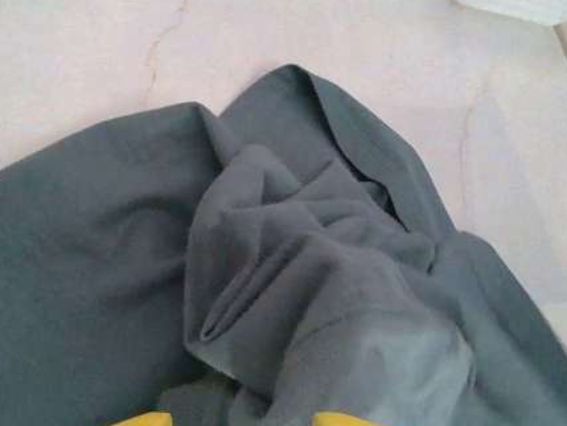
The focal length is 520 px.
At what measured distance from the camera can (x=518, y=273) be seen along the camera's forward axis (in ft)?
1.46

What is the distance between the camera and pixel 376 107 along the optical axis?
1.279 ft

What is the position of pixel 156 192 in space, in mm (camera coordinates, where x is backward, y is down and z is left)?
(-239, -10, 59)

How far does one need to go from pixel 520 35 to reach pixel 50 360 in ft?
1.86

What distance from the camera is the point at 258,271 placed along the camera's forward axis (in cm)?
21.0

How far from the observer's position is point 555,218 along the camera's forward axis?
512 mm

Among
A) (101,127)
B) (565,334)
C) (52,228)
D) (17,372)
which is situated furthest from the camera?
(565,334)

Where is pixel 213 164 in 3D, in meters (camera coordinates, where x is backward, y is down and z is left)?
(-0.258, -0.024, 0.035)

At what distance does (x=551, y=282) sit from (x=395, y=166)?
22.4 cm

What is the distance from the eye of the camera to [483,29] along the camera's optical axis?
53.2 cm

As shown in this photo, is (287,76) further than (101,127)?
Yes

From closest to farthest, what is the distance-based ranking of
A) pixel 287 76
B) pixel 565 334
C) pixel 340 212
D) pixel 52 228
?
pixel 52 228
pixel 340 212
pixel 287 76
pixel 565 334

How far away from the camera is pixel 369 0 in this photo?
16.75 inches

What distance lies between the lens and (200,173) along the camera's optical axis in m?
0.25

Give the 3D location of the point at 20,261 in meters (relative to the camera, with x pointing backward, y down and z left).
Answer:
(-0.197, 0.019, 0.105)

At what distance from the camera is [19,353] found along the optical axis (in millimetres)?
186

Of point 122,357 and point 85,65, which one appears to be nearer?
point 122,357

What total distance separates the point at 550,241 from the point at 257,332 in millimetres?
389

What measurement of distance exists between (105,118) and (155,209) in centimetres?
5.5

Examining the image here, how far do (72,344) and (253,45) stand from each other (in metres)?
0.21

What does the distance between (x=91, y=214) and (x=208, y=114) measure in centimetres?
7.7

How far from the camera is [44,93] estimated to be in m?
0.24
